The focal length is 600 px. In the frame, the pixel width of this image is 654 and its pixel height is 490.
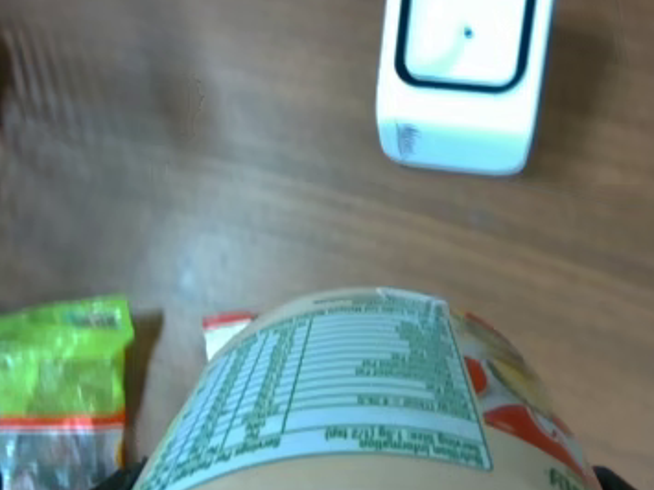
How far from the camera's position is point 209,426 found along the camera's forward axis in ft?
0.236

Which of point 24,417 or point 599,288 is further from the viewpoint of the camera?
point 24,417

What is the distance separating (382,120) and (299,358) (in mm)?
286

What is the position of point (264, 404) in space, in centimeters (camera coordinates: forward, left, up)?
(7.1, 0.7, -1.9)

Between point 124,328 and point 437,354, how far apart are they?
1.118 ft

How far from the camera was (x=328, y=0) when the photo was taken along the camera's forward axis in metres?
0.435

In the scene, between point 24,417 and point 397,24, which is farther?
point 24,417

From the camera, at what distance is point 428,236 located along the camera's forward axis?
0.380m

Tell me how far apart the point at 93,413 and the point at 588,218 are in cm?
32.9

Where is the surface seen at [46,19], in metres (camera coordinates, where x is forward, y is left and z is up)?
(0.485, 0.215, 0.174)

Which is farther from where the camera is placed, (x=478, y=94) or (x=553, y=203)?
(x=553, y=203)

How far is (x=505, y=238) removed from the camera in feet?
1.212

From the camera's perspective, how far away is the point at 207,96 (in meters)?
0.438

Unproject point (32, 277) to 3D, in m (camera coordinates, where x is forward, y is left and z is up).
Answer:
(0.436, 0.207, -0.023)

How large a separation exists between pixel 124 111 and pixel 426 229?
0.781 ft

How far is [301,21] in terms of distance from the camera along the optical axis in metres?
0.436

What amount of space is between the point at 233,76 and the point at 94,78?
0.357 ft

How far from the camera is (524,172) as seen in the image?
0.376 metres

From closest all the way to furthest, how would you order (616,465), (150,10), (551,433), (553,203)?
(551,433)
(616,465)
(553,203)
(150,10)

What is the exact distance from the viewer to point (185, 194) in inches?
16.72

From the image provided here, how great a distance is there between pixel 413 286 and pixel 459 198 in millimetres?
64

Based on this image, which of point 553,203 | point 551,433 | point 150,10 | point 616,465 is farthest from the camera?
point 150,10

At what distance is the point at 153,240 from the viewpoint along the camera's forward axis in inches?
16.60
